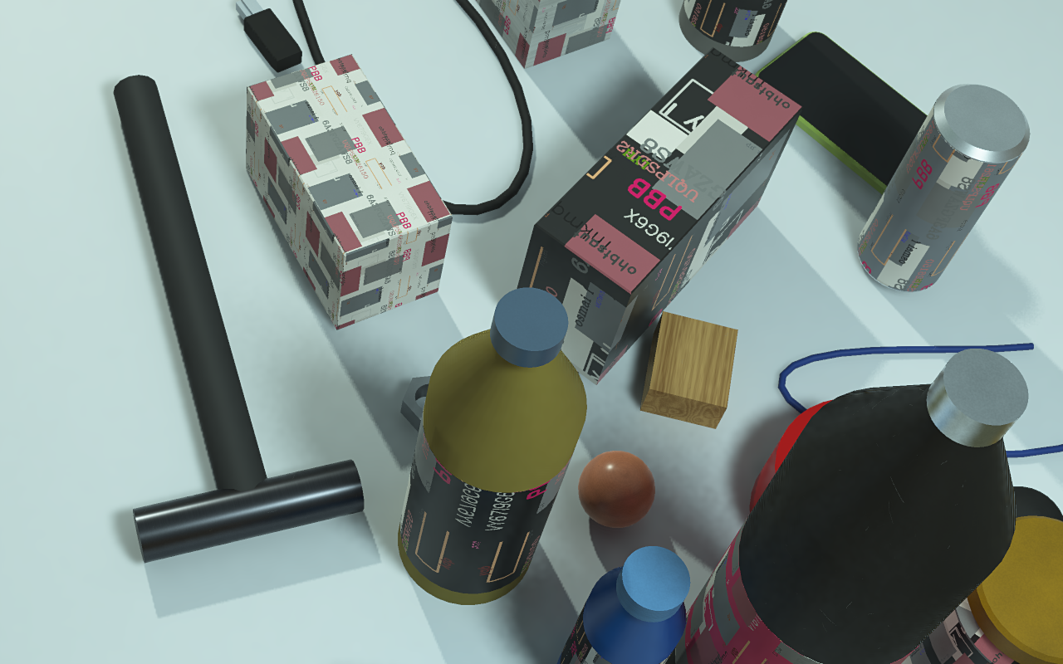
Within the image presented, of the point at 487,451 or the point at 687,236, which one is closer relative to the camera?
the point at 487,451

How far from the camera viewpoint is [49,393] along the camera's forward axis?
83.7 cm

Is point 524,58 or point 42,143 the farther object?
point 524,58

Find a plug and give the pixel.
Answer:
(269,36)

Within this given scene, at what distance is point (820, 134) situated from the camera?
3.288ft

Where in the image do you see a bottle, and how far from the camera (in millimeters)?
[633, 612], 698 millimeters

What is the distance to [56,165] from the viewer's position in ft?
2.988

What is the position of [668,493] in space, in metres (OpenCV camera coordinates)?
(0.073, 0.086, 0.863)

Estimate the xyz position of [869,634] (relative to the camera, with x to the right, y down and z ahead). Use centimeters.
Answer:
(13.0, 11.7, 62.5)

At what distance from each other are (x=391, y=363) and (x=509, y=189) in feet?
0.446

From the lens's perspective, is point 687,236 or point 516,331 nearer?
point 516,331

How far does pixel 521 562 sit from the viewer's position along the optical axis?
2.586 ft

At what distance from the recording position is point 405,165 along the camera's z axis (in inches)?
33.73

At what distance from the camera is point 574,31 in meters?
0.997

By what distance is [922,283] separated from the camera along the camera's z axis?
94.7cm

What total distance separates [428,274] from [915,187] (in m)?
0.270

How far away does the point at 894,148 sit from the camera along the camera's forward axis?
1005 mm

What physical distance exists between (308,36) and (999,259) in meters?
0.439

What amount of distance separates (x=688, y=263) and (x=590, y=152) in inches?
4.62
